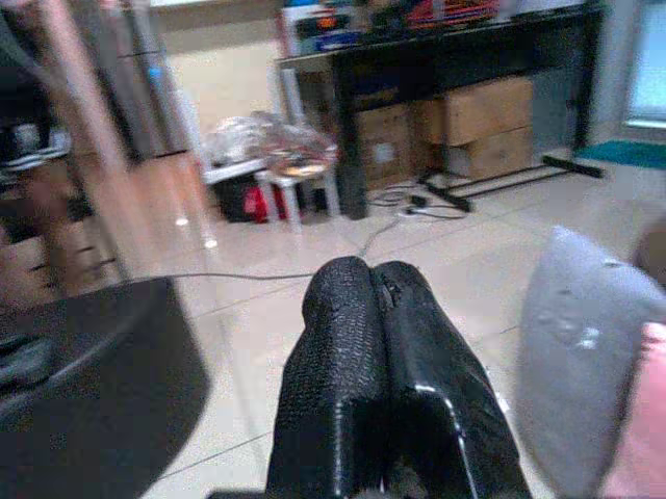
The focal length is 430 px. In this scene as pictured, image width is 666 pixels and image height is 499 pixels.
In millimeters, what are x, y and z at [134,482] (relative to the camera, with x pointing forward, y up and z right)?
(816, -456, -398)

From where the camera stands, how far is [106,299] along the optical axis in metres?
0.892

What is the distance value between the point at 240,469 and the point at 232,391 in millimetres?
227

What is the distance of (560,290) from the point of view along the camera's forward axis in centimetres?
62.6

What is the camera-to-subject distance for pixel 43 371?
0.694 m

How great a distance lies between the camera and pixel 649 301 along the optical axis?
514 mm

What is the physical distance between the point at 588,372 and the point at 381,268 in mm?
588

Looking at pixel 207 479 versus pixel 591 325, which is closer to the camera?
pixel 591 325

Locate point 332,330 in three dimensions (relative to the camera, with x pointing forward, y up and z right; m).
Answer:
(0.066, -0.013, -0.001)

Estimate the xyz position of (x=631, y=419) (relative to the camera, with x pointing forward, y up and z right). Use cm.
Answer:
(50.1, -20.3, 34.5)

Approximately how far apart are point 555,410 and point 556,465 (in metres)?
0.112

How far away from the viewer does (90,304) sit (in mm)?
889

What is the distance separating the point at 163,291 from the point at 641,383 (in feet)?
2.795

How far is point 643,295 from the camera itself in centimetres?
52.3

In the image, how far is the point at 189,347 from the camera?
3.244 feet

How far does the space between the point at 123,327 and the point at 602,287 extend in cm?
80.8

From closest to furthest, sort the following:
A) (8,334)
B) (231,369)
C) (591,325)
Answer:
(591,325)
(8,334)
(231,369)

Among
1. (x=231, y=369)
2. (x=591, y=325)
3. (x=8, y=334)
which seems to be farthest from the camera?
(x=231, y=369)

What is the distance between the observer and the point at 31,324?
856mm

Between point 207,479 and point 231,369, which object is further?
point 231,369

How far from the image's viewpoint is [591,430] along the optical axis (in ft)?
1.900

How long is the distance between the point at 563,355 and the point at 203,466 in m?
0.735
